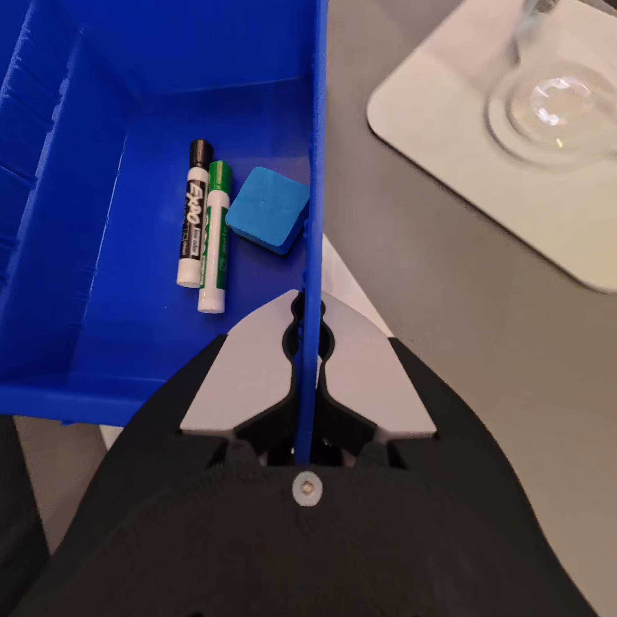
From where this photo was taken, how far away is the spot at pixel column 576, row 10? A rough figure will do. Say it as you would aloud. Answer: Nineteen centimetres.
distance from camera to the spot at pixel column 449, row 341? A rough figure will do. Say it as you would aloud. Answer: Seventeen centimetres.
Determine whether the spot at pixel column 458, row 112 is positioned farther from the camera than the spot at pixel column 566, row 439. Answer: Yes.
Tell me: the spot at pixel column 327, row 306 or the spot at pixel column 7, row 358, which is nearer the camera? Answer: The spot at pixel column 327, row 306.
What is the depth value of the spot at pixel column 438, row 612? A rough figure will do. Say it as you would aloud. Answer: Four centimetres.
